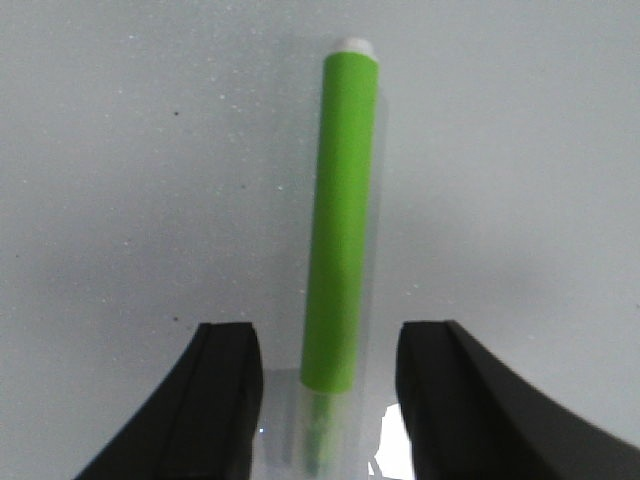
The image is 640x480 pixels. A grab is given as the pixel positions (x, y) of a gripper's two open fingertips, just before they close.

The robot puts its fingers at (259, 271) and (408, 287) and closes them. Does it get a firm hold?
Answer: Yes

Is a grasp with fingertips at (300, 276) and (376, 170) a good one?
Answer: No

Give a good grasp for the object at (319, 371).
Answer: [[273, 218], [403, 228]]

